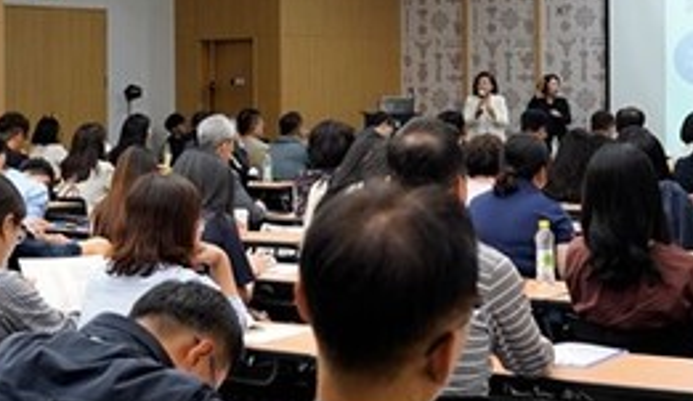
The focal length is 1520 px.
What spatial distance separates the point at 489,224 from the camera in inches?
235

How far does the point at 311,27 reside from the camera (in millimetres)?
15635

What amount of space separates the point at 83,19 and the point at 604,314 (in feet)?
37.7

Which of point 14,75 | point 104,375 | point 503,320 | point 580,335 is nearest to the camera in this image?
point 104,375

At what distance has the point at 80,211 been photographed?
389 inches

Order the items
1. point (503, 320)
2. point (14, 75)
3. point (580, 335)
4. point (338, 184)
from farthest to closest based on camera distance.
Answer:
point (14, 75) > point (338, 184) > point (580, 335) > point (503, 320)

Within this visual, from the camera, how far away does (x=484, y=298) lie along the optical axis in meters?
3.80

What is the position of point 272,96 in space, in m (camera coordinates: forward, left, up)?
(15.35, 0.74, 1.04)

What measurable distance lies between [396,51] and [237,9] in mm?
2098

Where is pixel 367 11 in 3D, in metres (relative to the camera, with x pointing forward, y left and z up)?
(16.32, -0.23, 2.02)

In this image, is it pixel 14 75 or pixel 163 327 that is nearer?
pixel 163 327

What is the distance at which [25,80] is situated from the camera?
14.6m

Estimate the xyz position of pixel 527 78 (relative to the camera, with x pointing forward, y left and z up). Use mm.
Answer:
(15942, -1907, 1291)

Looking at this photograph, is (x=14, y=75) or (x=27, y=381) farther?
(x=14, y=75)

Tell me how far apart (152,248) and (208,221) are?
1.30 meters

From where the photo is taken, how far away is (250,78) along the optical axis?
15.6 metres

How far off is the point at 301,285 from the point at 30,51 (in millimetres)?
13499

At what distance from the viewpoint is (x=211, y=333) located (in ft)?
8.18

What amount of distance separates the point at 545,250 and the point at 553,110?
9258 millimetres

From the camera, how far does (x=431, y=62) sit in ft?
54.6

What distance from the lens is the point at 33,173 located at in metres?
9.19

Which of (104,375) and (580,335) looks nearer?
(104,375)

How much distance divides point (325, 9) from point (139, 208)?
11.9 meters
